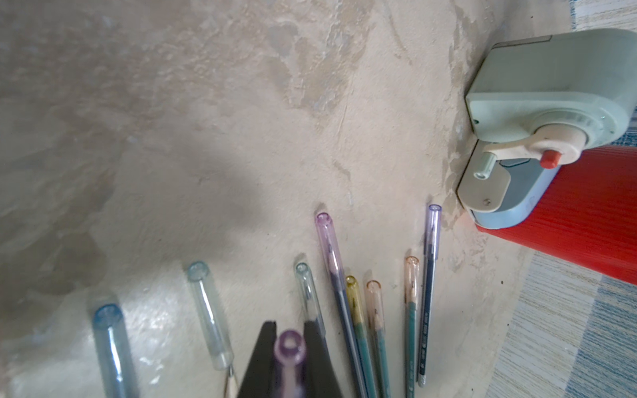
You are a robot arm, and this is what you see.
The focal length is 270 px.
1. Is the surface at (470, 134) nearer the camera than the surface at (196, 132) is?
No
2. how far away is the surface at (54, 50) from the camera in this shot
A rough figure will do.
That's 6 centimeters.
3. What's the 3D distance the surface at (54, 50) to the surface at (378, 44)? A rough figure will do.
About 14 centimeters, straight-line.
